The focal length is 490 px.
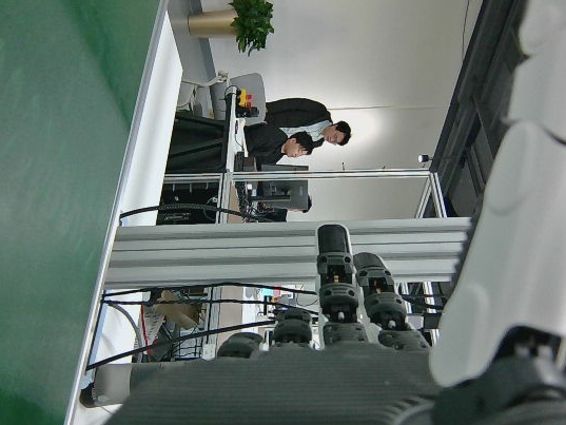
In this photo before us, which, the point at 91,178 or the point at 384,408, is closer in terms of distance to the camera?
the point at 384,408

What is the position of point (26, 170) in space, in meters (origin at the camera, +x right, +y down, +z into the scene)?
(-0.121, -0.020, 0.233)

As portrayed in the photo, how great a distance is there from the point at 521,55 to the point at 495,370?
0.155 feet

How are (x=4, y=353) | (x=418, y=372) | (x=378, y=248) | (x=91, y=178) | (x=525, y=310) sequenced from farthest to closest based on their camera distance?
(x=378, y=248) → (x=91, y=178) → (x=4, y=353) → (x=418, y=372) → (x=525, y=310)

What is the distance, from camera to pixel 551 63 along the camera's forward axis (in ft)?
0.224

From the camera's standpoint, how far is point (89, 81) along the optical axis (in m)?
0.312

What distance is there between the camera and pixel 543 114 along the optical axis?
0.067 meters

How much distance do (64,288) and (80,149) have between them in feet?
0.276

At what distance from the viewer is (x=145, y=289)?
50.3 cm

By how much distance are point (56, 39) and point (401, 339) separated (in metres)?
0.232

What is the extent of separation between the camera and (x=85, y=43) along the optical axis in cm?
30.5

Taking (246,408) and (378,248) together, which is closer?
(246,408)

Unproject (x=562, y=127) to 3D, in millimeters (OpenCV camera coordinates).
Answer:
(38, -12, 66)

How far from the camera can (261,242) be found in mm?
498

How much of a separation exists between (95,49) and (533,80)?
0.310m

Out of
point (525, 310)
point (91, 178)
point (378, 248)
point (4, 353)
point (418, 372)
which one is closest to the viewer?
point (525, 310)

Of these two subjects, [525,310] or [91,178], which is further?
[91,178]

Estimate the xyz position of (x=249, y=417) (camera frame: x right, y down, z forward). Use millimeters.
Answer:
(-5, 32, 77)

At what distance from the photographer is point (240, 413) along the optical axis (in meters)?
0.078

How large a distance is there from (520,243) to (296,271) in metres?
0.425

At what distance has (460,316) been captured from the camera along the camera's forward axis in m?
0.072

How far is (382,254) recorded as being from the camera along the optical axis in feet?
1.594
